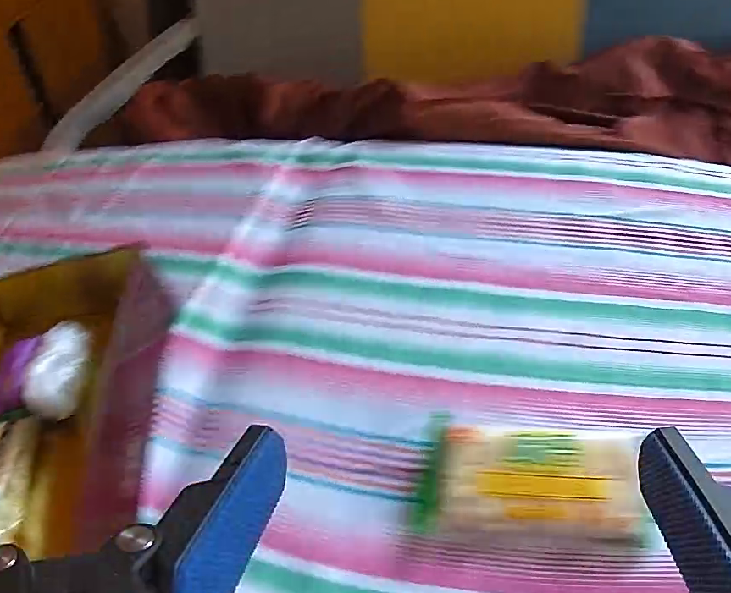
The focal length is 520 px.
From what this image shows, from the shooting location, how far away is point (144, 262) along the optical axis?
0.963 feet

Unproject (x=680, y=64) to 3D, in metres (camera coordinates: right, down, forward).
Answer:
(0.330, -0.256, 0.447)

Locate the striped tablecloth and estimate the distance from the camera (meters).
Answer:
(634, 306), 0.277 meters

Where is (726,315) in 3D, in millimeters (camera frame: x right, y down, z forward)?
(214, 12, 258)

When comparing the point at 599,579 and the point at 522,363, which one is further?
the point at 522,363

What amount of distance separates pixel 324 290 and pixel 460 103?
218mm

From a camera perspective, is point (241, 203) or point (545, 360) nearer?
point (545, 360)

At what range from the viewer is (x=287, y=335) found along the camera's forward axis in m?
0.30

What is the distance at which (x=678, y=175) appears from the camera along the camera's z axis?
1.138ft

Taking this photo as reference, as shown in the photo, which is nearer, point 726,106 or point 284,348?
point 284,348

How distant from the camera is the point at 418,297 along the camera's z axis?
30.9 centimetres

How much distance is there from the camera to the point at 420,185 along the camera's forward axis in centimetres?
38.1

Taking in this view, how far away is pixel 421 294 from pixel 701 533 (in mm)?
244

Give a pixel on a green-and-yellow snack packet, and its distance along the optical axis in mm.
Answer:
(532, 488), 202 mm

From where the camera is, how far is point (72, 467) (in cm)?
27.2

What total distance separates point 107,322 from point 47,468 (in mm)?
114

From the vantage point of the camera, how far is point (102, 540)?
0.20 metres

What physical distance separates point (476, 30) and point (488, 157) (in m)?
0.53

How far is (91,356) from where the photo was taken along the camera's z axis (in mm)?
327

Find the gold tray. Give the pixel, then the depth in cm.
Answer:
(121, 340), 25.3 cm
